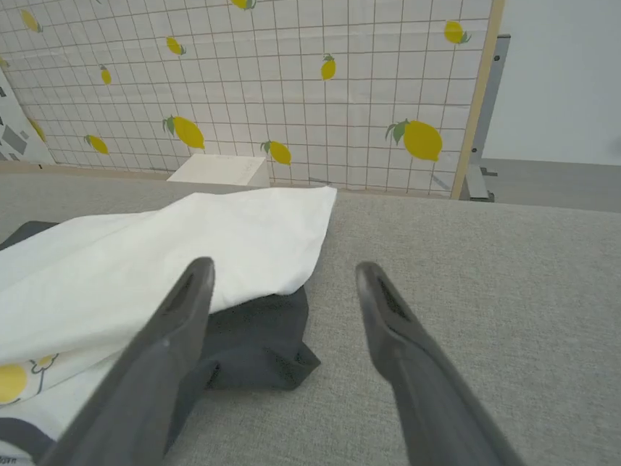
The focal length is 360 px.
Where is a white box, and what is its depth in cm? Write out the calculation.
Position in the image: (205, 168)
Edges: (180, 167), (267, 172)
Span in pixels = √((267 - 180)² + (172 - 167)²) = 87 px
Real span ≈ 23.9 cm
Depth = focal length × real span / span in pixels = 360 × 23.9 / 87 = 98.9 cm
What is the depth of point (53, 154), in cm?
120.1
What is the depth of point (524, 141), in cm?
90.3
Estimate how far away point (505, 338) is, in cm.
21.8
